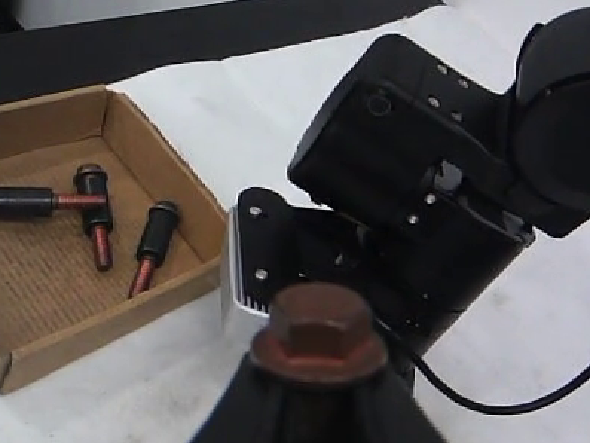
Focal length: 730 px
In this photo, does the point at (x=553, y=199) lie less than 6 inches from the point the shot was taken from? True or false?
False.

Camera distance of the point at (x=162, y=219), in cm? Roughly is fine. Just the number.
47

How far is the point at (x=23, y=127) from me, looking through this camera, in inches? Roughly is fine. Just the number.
18

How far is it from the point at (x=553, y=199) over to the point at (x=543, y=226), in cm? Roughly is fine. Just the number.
2

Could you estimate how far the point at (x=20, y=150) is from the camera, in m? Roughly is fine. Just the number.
0.48

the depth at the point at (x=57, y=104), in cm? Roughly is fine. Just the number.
47

